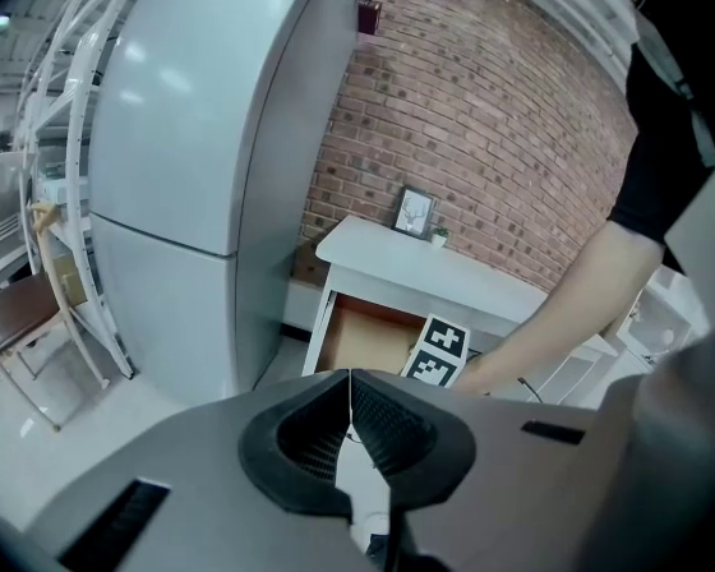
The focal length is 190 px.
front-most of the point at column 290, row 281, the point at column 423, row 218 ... the point at column 423, row 218
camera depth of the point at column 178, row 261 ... 28 cm
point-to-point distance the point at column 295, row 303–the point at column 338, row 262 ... 77 cm
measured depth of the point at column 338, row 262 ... 29 cm
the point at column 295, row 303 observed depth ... 99 cm
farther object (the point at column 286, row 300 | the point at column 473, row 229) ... the point at column 286, row 300
